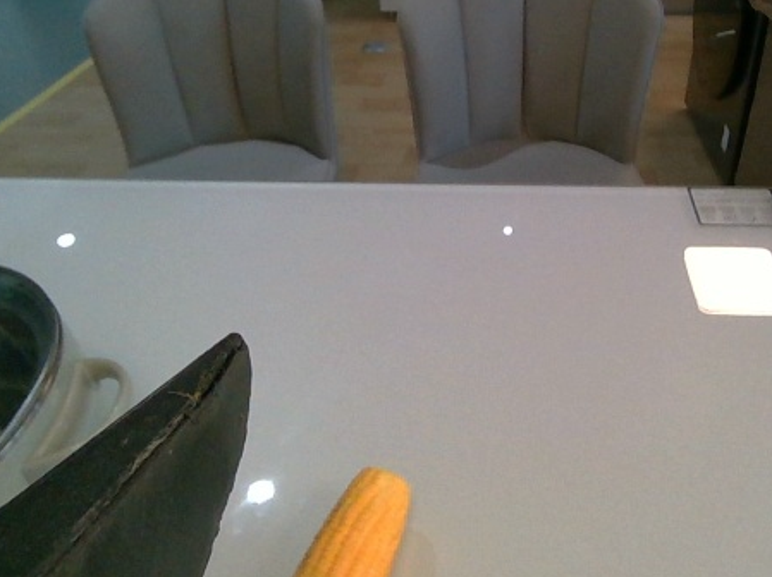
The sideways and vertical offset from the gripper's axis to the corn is 0.077 m to the left and 0.272 m down.
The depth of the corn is 0.369 m.
